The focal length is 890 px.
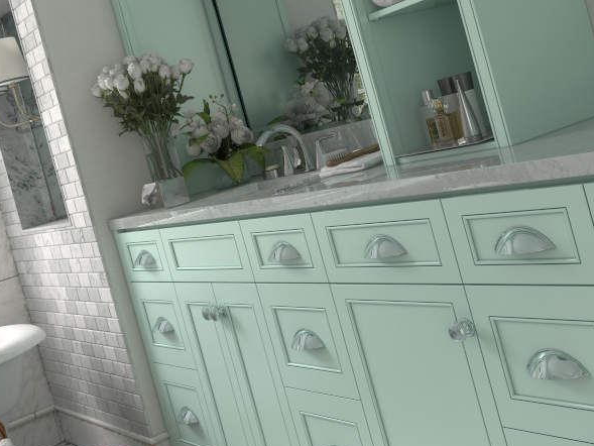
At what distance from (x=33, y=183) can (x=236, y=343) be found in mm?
1893

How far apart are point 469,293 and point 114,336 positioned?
2.11m

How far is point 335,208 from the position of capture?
256 cm

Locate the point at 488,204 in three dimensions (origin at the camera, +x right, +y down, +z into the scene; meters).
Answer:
(0.43, -0.04, 2.03)

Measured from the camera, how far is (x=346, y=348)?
8.66ft

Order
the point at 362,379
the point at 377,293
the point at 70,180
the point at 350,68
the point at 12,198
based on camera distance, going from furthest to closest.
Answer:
the point at 12,198 > the point at 70,180 > the point at 350,68 > the point at 362,379 > the point at 377,293

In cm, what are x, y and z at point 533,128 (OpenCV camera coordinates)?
(62, -25, 235)

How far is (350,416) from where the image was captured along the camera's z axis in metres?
2.72

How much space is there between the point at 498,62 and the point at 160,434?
2324 mm

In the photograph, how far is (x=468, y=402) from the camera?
2.29m

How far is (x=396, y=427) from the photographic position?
2.56 metres

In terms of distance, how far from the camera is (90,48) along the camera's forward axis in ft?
12.4

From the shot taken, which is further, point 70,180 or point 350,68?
point 70,180

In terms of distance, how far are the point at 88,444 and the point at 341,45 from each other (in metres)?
2.47

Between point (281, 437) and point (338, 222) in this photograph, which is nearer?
point (338, 222)

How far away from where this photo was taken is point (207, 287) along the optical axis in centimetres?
323

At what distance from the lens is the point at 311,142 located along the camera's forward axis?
3.68 m

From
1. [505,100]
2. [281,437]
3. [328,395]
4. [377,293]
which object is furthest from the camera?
[281,437]

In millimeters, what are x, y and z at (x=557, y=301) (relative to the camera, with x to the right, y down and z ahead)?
(552, 163, 1960)

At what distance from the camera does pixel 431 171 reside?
223 cm

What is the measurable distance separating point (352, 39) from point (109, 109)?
1515mm

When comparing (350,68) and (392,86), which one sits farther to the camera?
(350,68)

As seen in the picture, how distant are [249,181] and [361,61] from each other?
4.23 ft
